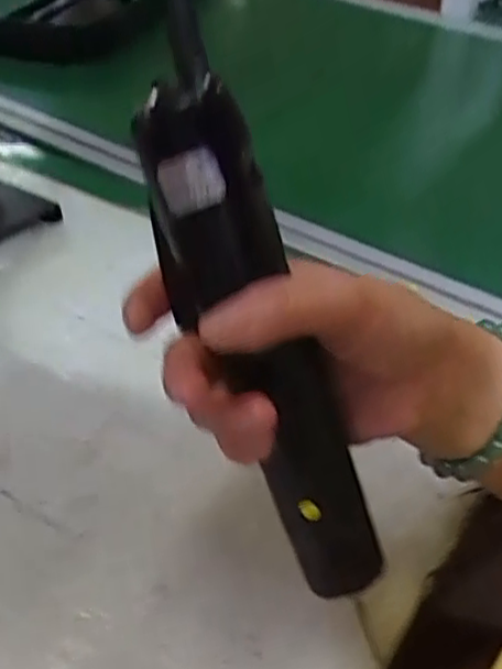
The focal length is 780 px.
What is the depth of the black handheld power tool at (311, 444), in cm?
28.7
